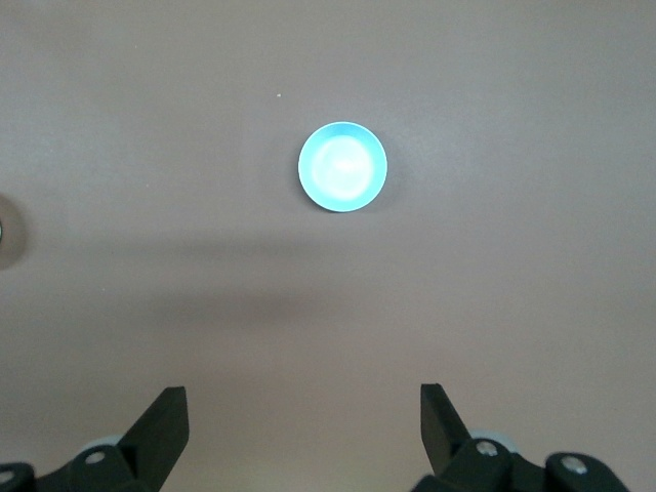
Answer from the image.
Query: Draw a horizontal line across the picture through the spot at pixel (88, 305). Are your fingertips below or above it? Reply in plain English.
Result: In the picture, the fingertips are below the spot at pixel (88, 305).
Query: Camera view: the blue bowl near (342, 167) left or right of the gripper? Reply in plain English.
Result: Hmm, right.
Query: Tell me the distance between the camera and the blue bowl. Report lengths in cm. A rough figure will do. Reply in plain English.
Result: Somewhere near 57 centimetres.
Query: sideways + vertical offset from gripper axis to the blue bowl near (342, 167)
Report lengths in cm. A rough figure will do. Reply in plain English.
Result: The gripper should go 3 centimetres right and 13 centimetres up.
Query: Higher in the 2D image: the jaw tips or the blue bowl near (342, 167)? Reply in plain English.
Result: The blue bowl near (342, 167) is higher in the 2D image.
